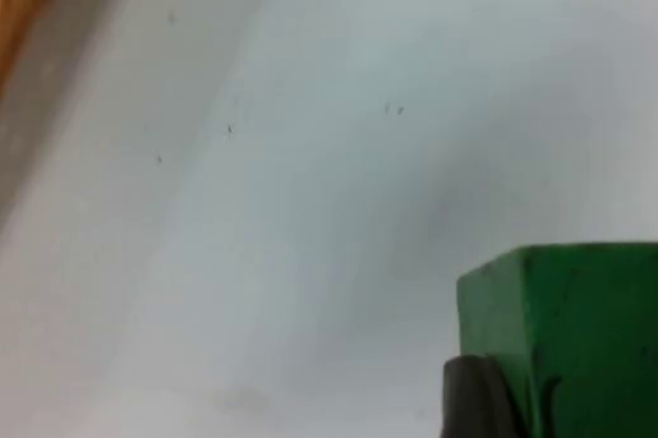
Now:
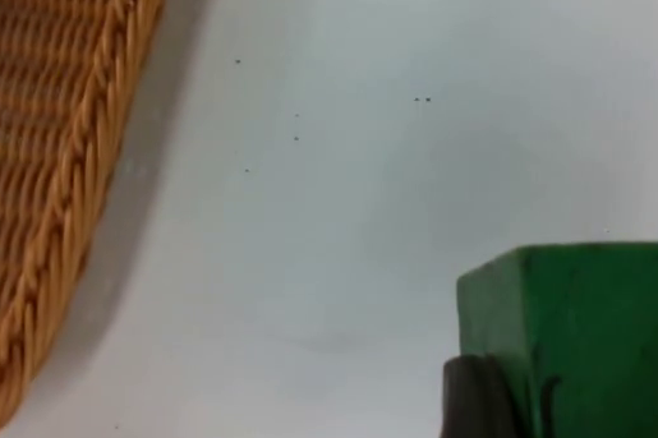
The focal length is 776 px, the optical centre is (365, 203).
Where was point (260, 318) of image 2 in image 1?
[142, 350]
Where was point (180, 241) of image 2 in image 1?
[54, 234]
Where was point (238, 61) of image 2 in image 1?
[169, 18]
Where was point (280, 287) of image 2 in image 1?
[176, 314]
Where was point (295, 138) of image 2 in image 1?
[227, 126]
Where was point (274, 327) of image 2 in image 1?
[159, 365]
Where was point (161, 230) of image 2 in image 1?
[31, 215]
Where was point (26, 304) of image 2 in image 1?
out of view
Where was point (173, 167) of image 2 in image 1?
[61, 137]
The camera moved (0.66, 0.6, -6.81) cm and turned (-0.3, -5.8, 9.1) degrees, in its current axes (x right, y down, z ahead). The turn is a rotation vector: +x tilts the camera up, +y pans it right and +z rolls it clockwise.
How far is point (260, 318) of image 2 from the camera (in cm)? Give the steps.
In image 1: (142, 350)
Lens distortion: small
Without the rotation = (142, 350) rotated by (0.3, 5.8, -9.1) degrees = (250, 369)
Shift in y = 369 − 318 = 51 px
Pixels from centre = 369 − 203 = 166 px
Depth = (focal length × move down − pixels from centre × move ahead) / shift = (776 × 0.6 − 166 × (-6.81)) / 51 = (465.6 − (-1130.46)) / 51 = 1596.06 / 51 = 31.3 cm
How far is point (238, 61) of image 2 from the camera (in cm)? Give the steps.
In image 1: (169, 18)
Lens distortion: small
Without the rotation = (169, 18) rotated by (0.3, 5.8, -9.1) degrees = (224, 44)
Shift in y = 44 − 61 = -17 px
Pixels from centre = 44 − 203 = -159 px
Depth = (focal length × move down − pixels from centre × move ahead) / shift = (776 × 0.6 − (-159) × (-6.81)) / (-17) = (465.6 − 1082.79) / (-17) = -617.19 / (-17) = 36.3 cm
